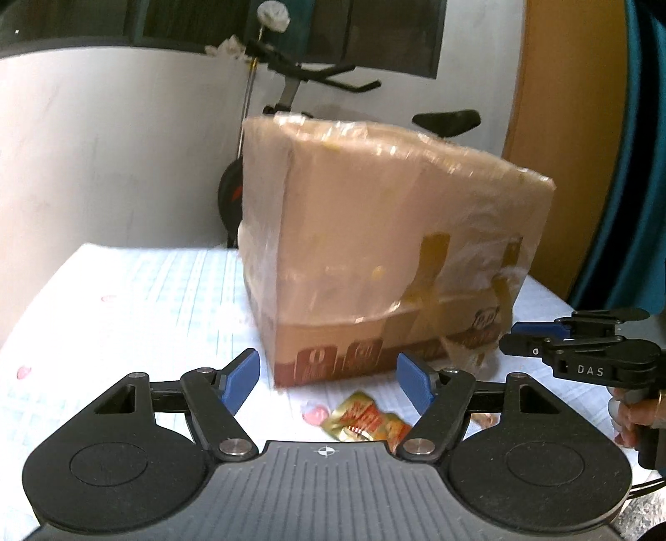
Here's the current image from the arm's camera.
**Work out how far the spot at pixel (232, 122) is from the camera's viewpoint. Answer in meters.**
1.415 meters.

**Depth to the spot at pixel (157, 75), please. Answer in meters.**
0.894 meters.

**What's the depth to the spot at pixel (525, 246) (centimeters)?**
29.6 centimeters.

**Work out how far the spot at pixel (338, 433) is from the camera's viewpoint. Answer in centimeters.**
24.6 centimeters.

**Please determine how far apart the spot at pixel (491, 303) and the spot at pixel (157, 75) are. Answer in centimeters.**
132.2 centimeters.

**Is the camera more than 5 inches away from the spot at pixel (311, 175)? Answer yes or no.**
Yes.

